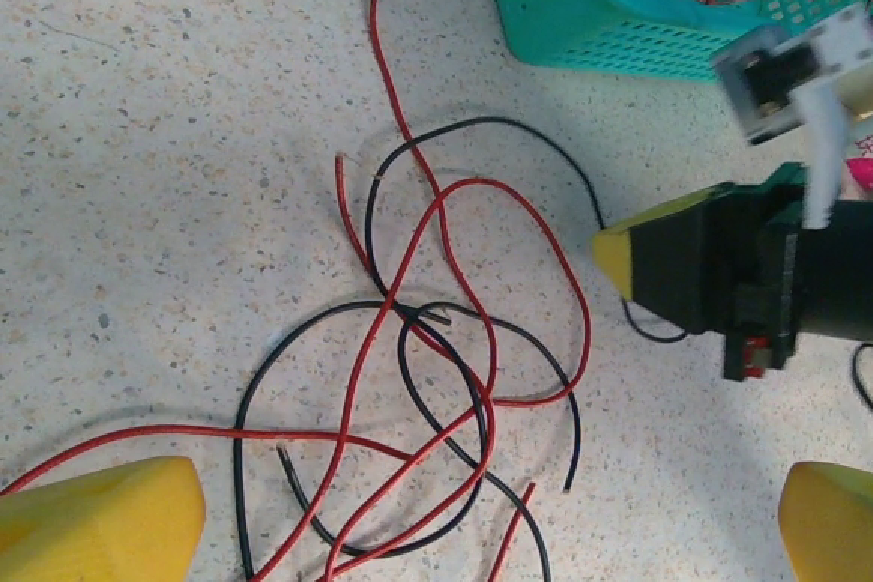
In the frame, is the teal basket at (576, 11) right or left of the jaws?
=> right
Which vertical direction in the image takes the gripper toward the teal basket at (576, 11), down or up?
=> up
